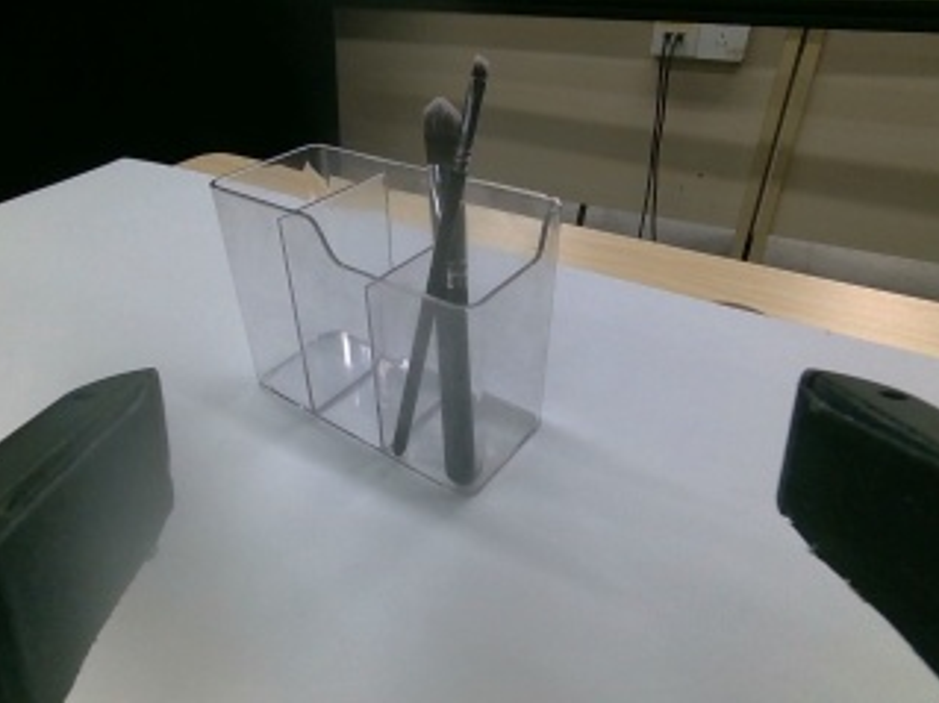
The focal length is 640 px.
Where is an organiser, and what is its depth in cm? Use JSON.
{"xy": [319, 304], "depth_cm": 24.0}
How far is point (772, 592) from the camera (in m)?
0.204
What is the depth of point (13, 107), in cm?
80.4
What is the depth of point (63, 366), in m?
0.326
